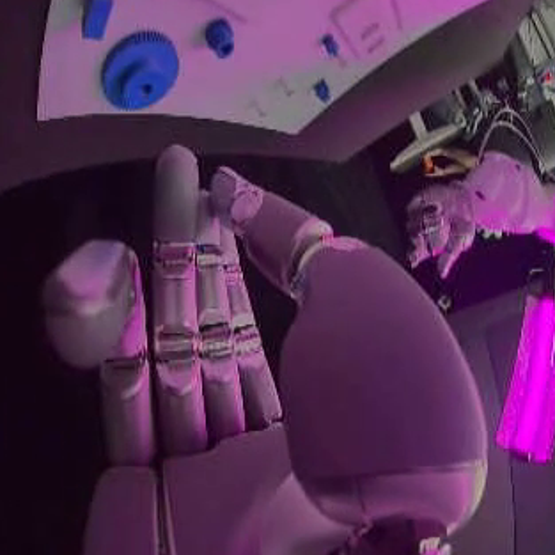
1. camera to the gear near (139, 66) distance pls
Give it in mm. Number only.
131
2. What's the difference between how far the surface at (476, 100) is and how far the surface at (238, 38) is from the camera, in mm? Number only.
742
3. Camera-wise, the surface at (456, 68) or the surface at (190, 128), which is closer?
surface at (190, 128)
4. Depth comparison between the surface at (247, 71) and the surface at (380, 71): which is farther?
surface at (380, 71)
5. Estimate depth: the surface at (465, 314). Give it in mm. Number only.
2124
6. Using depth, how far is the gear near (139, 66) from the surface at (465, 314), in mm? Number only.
2967
